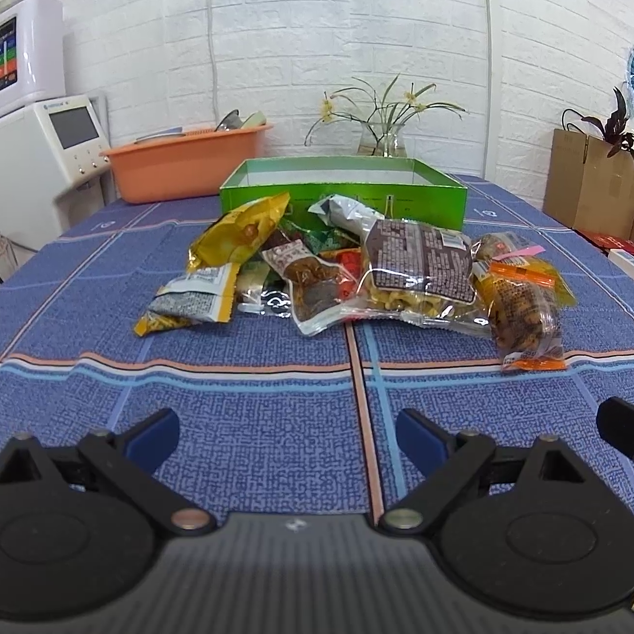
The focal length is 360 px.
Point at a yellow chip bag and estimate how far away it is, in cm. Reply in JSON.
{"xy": [234, 238], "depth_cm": 28.4}
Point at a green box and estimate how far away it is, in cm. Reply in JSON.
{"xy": [403, 188], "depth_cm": 36.0}
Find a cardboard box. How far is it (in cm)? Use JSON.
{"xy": [592, 192], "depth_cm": 62.9}
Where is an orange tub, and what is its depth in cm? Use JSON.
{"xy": [169, 168], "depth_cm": 56.7}
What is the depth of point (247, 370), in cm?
23.2
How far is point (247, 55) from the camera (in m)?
0.654
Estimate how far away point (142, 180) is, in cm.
58.3
